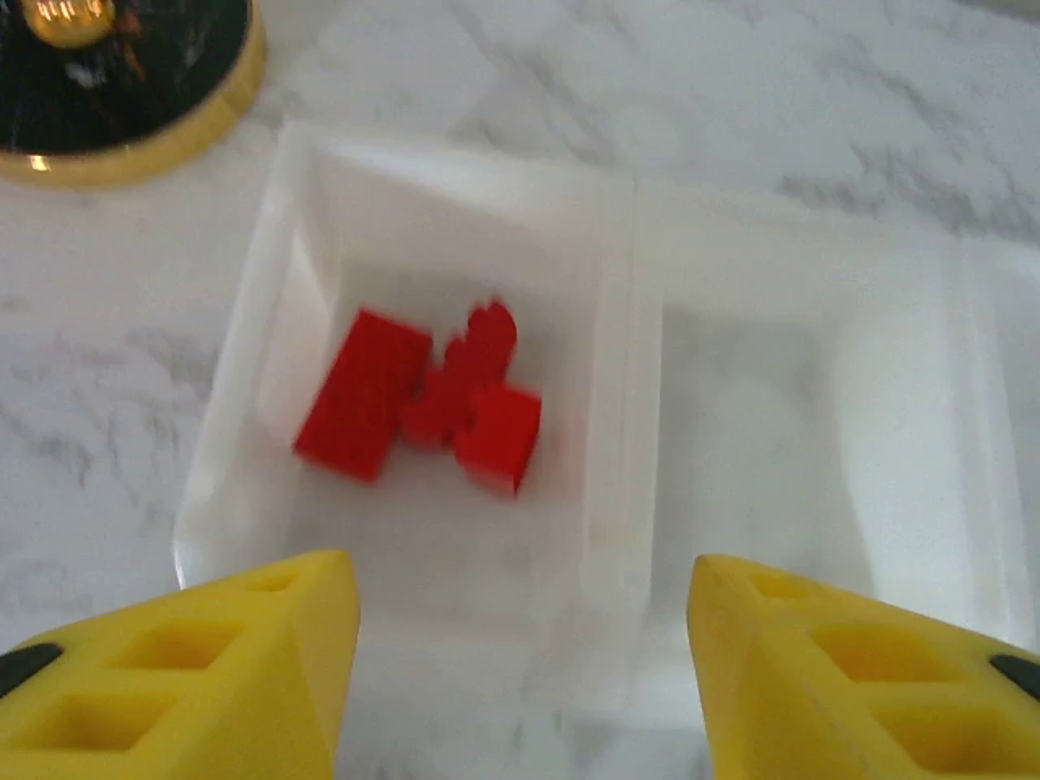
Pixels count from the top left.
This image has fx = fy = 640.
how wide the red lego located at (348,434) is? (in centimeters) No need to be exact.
Approximately 3 cm.
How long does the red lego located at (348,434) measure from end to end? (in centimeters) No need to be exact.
Approximately 6 cm.
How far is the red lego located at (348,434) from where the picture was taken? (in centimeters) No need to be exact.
Approximately 24 cm.
